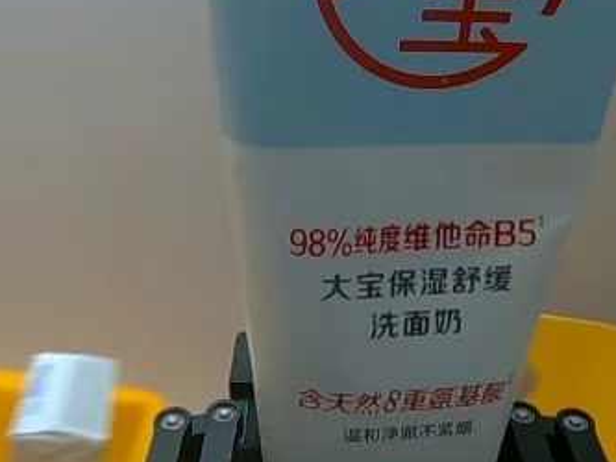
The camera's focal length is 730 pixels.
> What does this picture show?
A blue-and-white tube of face wash with red and dark Chinese lettering is close to the camera between black gripper fingers, with yellow containers and a blurry white box behind it.
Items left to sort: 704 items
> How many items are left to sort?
There are 704 items left to sort.
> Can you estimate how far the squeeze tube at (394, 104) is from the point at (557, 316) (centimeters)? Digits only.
37.1
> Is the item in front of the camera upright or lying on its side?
Upright
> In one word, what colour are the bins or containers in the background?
Yellow
